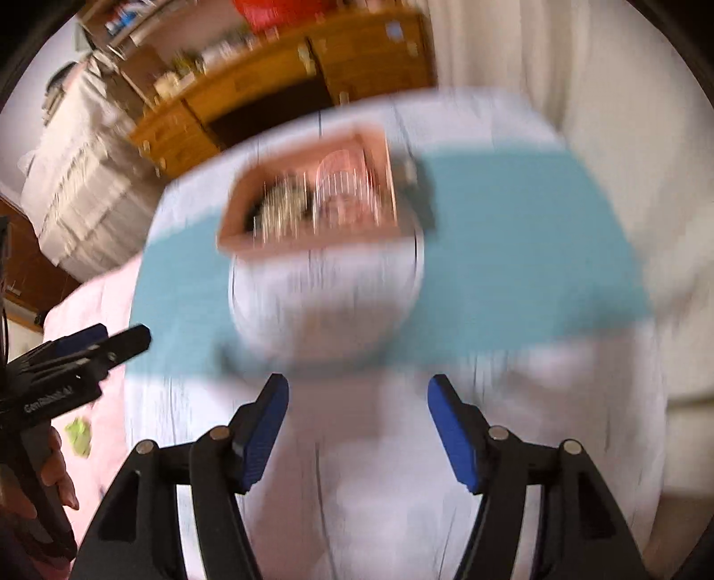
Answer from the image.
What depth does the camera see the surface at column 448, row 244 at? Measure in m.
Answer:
0.226 m.
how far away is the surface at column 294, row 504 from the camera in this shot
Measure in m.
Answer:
0.188 m.
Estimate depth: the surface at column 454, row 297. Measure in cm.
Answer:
21.1 cm.
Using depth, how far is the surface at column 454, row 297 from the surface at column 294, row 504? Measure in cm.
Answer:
22.5 cm.
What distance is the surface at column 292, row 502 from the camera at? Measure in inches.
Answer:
7.4 in.
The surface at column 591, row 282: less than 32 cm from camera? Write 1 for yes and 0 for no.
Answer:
1
